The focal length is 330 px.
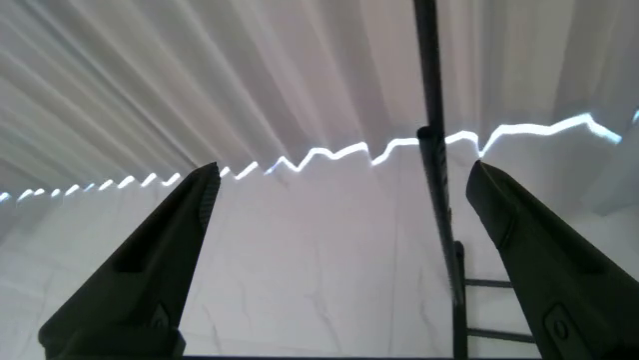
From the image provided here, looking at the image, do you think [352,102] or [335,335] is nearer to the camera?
[335,335]

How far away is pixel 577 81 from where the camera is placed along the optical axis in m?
1.05

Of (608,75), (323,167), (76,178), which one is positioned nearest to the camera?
(608,75)

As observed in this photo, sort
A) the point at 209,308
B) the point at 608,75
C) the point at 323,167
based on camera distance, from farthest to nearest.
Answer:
the point at 323,167, the point at 209,308, the point at 608,75

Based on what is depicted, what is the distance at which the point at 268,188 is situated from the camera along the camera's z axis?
152.7 cm

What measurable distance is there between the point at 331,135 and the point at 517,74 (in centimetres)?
72.6

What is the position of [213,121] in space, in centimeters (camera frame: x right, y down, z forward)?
(-44.9, -26.3, 140.1)

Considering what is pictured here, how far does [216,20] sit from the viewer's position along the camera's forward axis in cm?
105.3

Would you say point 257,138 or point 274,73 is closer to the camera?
point 274,73

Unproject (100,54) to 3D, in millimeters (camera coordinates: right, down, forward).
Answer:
(-786, -464, 1165)

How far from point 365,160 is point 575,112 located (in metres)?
0.78

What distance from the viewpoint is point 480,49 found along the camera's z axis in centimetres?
99.4

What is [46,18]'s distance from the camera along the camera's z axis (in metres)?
1.08

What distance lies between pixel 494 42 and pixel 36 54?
164.0 centimetres

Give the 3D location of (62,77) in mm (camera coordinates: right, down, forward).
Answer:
(-1038, -428, 1307)

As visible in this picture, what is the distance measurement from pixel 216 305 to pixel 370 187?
0.77m

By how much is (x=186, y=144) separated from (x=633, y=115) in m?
1.71

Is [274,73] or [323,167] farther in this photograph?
[323,167]

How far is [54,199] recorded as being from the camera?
85.73 inches

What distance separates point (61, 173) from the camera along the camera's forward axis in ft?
6.59

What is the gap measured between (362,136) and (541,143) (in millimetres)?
660

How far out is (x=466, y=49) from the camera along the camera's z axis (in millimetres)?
1015

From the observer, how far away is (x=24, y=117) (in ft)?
5.18
